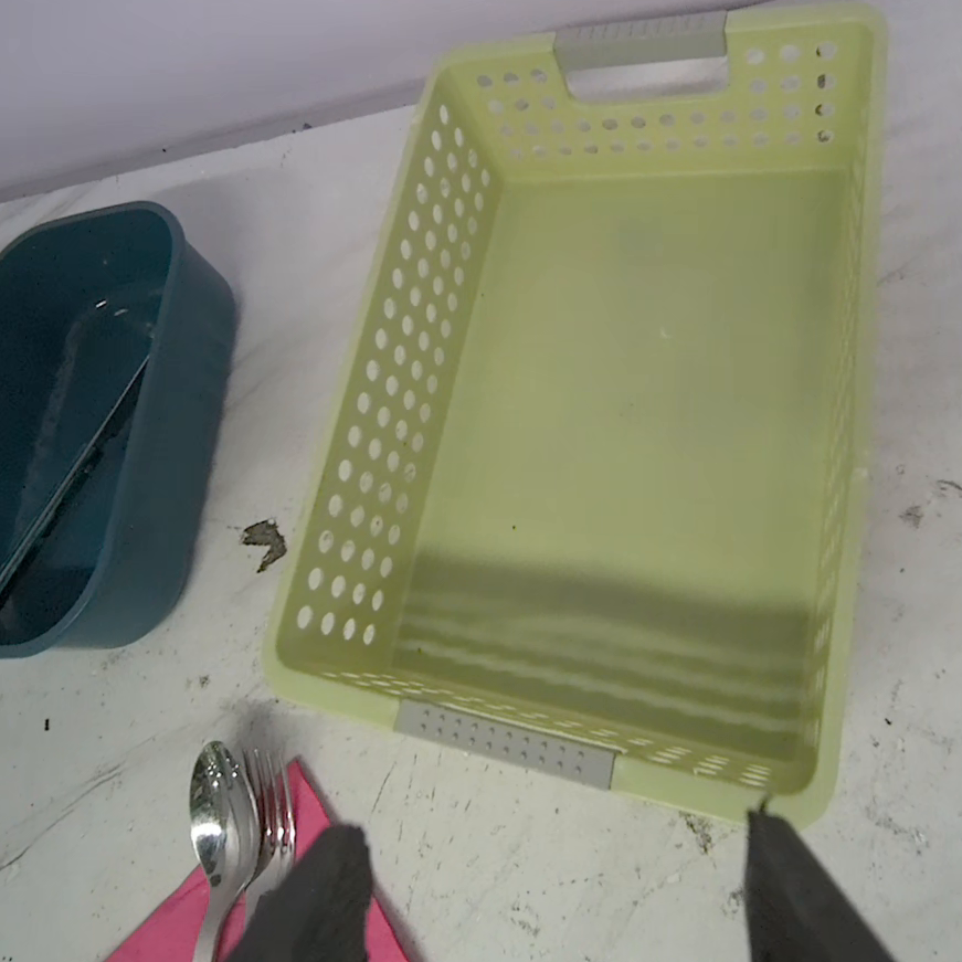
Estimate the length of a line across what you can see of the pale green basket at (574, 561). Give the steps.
Actual size ≈ 29.2 cm
Opposite edges: (543, 763), (635, 24)
Apparent size = sqrt((635 - 543)^2 + (763 - 24)^2) = 745 px
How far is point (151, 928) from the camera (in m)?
0.35
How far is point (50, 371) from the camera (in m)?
0.51
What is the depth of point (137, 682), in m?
0.41
